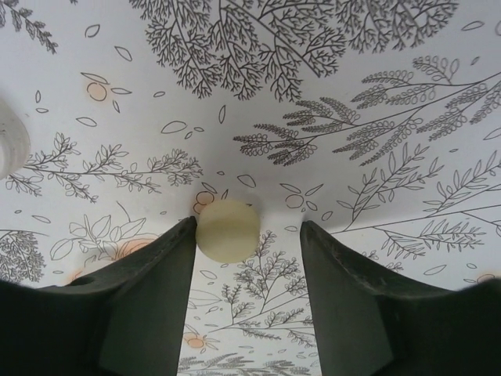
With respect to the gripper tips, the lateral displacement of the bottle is 9.7 centimeters to the left.
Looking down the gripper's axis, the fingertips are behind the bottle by 1.4 centimeters.
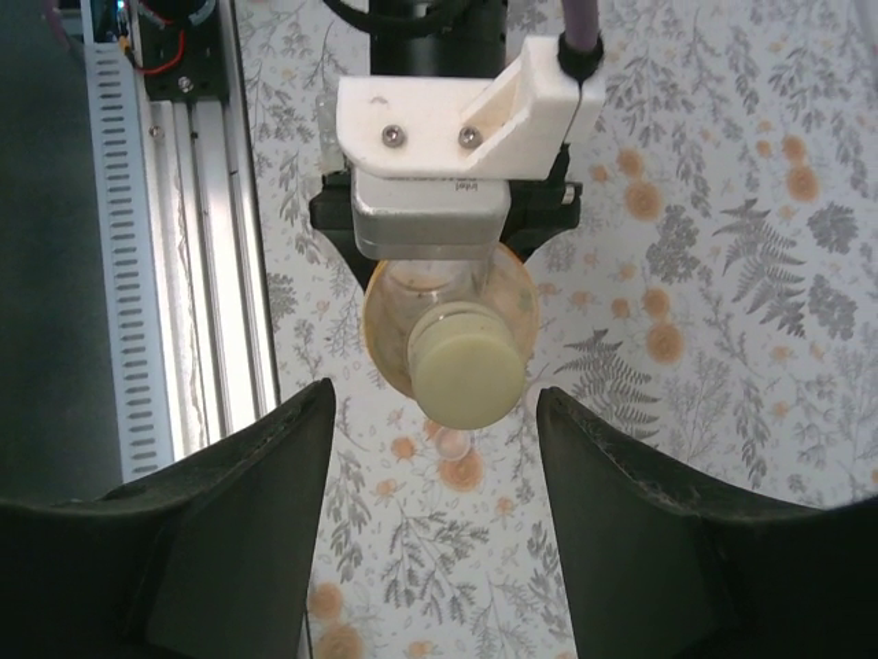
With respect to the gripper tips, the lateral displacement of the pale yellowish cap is 0.7 centimeters to the right.
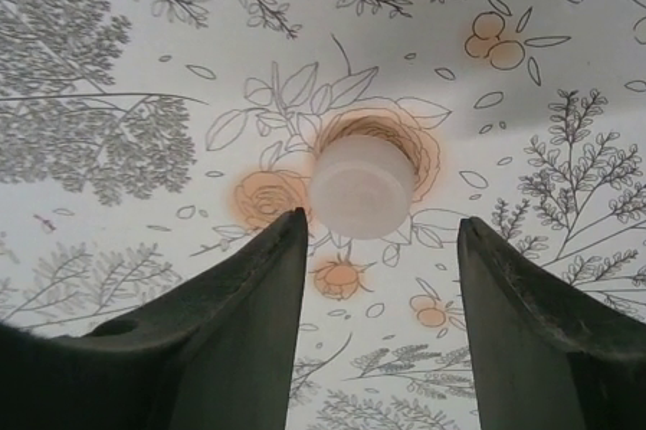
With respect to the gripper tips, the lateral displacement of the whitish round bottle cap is 0.6 centimeters to the left.
